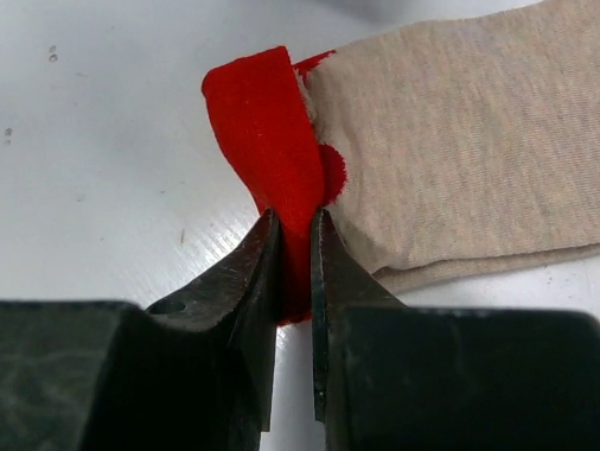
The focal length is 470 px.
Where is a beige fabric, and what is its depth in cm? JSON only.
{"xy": [506, 140], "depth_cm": 14.8}
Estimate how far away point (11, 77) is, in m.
0.217
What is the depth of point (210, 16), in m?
0.195
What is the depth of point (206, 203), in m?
0.171
